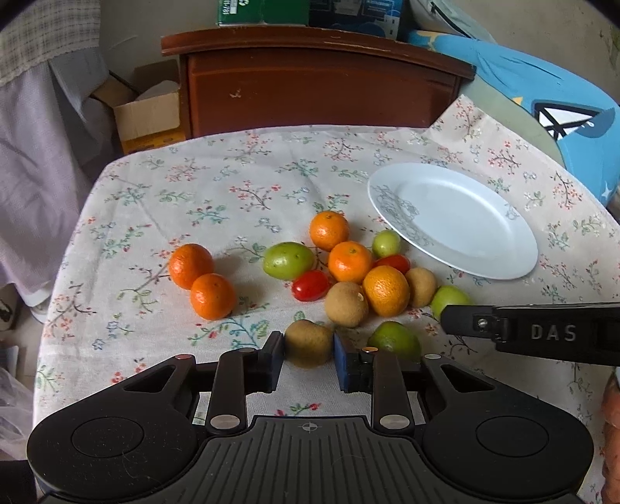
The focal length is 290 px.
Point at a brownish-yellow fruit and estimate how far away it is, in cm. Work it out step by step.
Pixel: (309, 342)
Opposite edges: (308, 320), (308, 368)
Size in the image = 368 - 320 = 48 px
Real size ≈ 2.6 cm
Depth = focal length · real size / size in the image = 290 · 2.6 / 48 = 15.7 cm
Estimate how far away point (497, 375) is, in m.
0.162
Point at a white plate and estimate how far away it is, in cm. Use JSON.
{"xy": [444, 212], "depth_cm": 28.9}
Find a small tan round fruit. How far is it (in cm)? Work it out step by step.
Pixel: (345, 300)
Opposite edges: (346, 282), (346, 327)
Size in the image = 327 - 282 = 45 px
Real size ≈ 2.8 cm
Depth = focal length · real size / size in the image = 290 · 2.8 / 45 = 18.0 cm
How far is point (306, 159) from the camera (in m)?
0.348
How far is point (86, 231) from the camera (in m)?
0.225
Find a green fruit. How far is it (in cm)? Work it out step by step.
Pixel: (289, 259)
Opposite edges: (264, 256), (312, 266)
Size in the image = √((312 - 264)² + (266 - 256)²) = 49 px
Real size ≈ 3.4 cm
Depth = focal length · real size / size in the image = 290 · 3.4 / 49 = 20.1 cm
